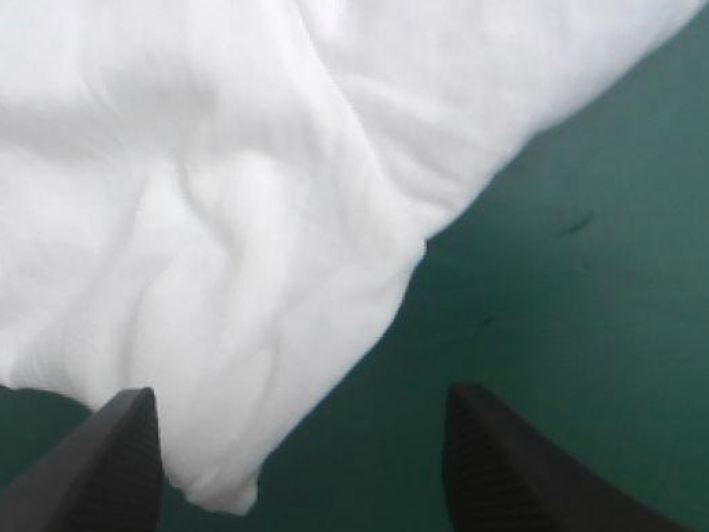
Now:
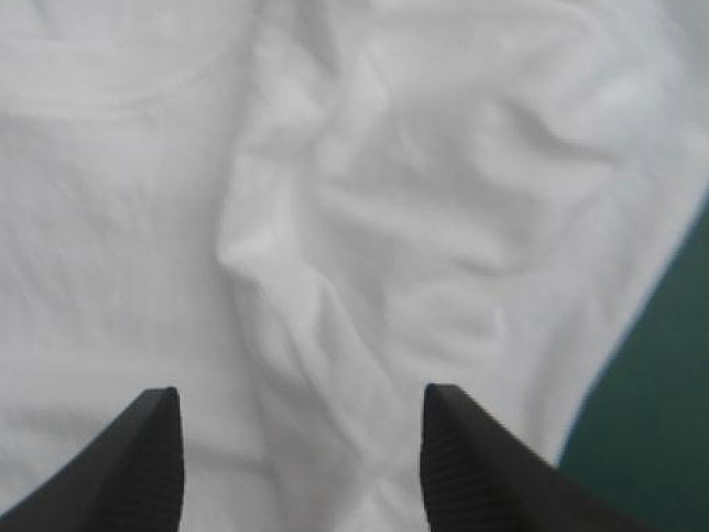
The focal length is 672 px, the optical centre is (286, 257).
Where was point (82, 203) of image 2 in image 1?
out of view
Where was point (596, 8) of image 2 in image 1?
out of view
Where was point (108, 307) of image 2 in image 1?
out of view
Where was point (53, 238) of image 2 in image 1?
out of view
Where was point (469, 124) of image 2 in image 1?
out of view
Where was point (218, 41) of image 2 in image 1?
out of view
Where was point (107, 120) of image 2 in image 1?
out of view
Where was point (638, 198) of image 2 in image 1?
out of view
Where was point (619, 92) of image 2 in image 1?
out of view
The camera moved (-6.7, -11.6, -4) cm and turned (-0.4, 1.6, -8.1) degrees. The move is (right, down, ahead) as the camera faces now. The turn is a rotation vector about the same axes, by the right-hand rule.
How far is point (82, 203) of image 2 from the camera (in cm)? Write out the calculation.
Match in image 1: out of view, so can't triangulate
Estimated depth ≈ 21.9 cm
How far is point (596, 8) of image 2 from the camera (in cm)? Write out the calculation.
Match in image 1: out of view, so can't triangulate
Estimated depth ≈ 18.2 cm
